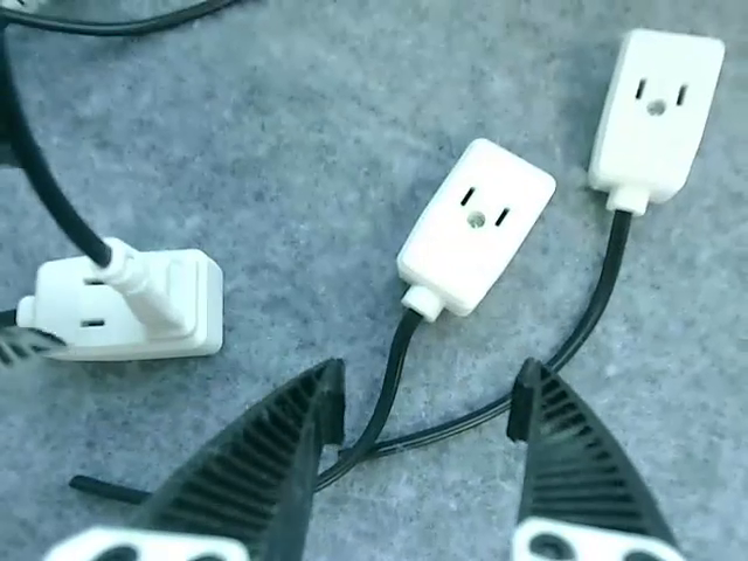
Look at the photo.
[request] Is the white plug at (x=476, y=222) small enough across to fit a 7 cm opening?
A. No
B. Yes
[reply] B
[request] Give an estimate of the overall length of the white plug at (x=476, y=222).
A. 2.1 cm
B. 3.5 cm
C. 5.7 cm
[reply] C
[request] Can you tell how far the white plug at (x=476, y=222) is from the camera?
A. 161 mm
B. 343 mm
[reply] A
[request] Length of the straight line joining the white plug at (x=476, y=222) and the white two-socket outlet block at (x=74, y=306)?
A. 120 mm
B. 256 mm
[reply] A
